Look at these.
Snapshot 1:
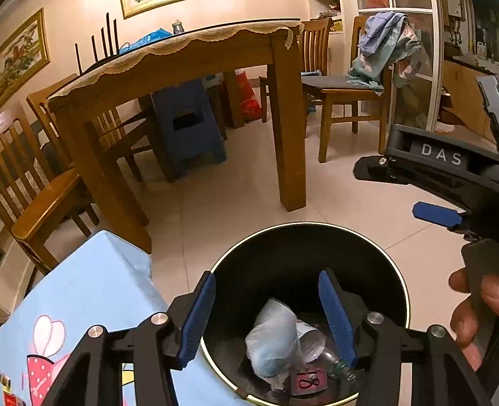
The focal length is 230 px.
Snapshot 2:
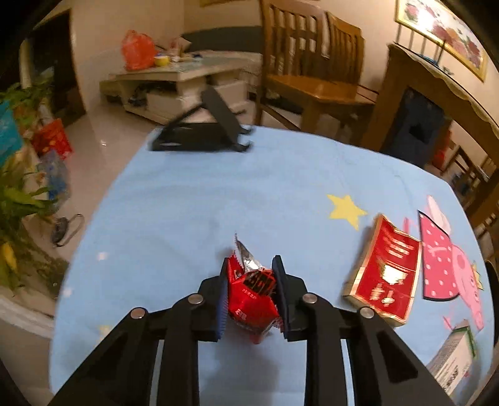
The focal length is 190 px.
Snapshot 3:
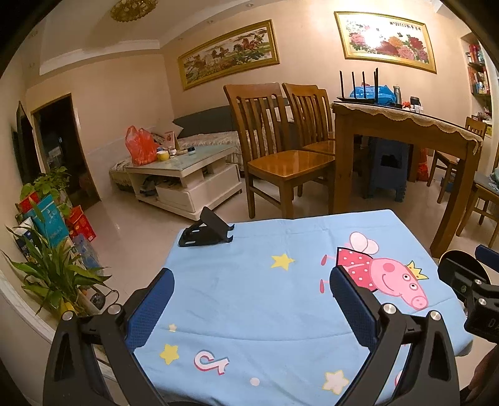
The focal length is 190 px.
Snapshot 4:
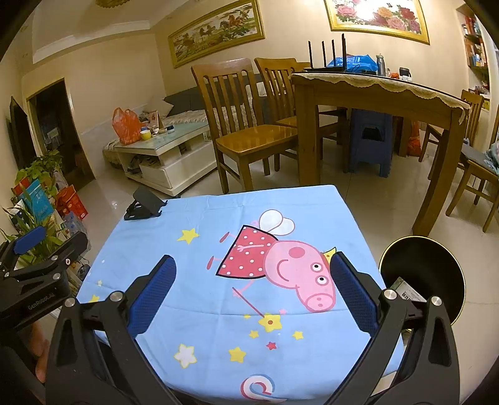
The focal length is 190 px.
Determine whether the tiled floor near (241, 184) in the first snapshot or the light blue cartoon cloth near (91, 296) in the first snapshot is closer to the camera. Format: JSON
{"answer": "light blue cartoon cloth"}
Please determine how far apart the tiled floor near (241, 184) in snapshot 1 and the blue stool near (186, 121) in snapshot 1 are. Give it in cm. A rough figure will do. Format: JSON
{"answer_cm": 52}
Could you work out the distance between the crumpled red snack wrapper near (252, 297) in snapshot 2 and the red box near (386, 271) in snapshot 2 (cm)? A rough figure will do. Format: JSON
{"answer_cm": 12}
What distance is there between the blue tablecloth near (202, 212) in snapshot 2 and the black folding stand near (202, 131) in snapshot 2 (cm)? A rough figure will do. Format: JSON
{"answer_cm": 14}
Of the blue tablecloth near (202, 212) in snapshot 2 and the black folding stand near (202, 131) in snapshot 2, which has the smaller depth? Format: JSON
{"answer": "blue tablecloth"}
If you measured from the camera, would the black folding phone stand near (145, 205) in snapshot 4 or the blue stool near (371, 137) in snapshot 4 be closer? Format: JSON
{"answer": "black folding phone stand"}
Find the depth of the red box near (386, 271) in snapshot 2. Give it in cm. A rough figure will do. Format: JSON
{"answer_cm": 12}
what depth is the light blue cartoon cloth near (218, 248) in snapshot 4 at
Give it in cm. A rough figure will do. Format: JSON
{"answer_cm": 36}
